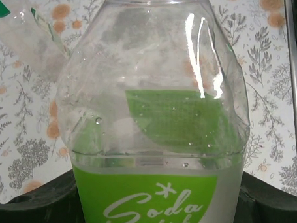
Prompt: distance from camera to the spot at <117, 219> in millimetres? Just the number.
Response: 75

Prompt: What's the range from the camera to the spot at <82, 178> in millimetres? Just the number.
Response: 76

Prompt: What distance separates the spot at <246, 98> from the camera in millimetres? Just the number.
Response: 389

Prompt: What's the camera-distance offset of the spot at <2, 2> beyond the spot at <152, 207> in millimetres? Just the number.
Response: 251

